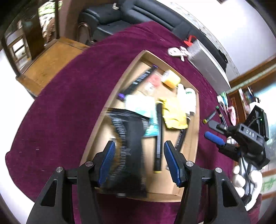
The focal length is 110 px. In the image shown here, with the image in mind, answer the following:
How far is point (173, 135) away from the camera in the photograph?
234 millimetres

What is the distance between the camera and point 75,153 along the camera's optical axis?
137 mm

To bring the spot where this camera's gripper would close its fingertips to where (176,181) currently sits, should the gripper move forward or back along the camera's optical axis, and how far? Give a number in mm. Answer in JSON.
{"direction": "back", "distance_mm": 63}

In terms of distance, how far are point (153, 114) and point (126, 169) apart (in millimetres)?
110

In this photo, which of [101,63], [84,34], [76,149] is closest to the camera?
[76,149]

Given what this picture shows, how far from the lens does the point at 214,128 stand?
0.548 ft

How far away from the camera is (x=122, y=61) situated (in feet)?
0.743

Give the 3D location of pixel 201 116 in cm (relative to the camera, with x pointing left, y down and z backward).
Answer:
(-22.4, 0.1, -32.7)

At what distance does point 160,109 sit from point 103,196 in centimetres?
20.1

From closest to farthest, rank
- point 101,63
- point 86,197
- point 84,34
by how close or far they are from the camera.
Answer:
point 86,197, point 101,63, point 84,34

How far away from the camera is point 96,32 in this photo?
783mm

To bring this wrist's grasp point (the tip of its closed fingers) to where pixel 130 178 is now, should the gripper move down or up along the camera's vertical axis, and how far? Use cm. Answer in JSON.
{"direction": "down", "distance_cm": 4.8}

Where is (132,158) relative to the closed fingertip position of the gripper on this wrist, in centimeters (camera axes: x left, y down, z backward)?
(0.8, 2.1, -0.4)

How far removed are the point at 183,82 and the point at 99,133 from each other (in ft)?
0.858

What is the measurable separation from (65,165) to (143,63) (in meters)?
0.291

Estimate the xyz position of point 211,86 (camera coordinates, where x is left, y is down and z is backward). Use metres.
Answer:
(-0.409, -0.167, -0.471)

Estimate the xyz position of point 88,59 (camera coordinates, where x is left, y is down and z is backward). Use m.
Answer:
(0.106, -0.123, -0.186)

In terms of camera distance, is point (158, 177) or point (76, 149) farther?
point (158, 177)

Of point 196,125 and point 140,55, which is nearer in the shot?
point 140,55

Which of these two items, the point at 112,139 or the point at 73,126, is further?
the point at 112,139

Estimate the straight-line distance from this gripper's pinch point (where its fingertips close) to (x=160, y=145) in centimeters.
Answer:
8.3

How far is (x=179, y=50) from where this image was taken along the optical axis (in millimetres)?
369

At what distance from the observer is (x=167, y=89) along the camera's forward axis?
0.275 m

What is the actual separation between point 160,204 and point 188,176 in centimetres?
18.0

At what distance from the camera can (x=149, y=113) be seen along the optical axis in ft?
0.634

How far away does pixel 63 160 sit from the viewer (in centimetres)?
12.2

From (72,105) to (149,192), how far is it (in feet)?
0.696
